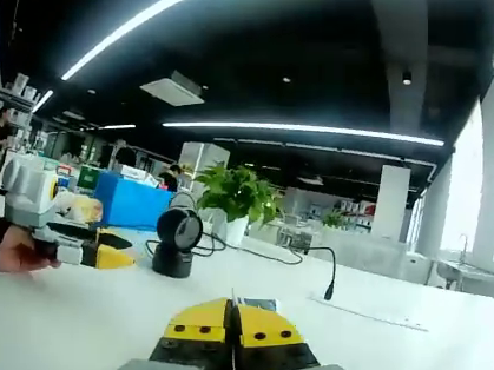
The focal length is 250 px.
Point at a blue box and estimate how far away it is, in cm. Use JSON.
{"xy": [131, 204], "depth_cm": 70.0}
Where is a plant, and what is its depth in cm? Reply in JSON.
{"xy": [236, 191], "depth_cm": 93.7}
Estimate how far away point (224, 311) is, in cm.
9.5
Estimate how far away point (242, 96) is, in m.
4.007
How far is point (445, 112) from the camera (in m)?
2.537
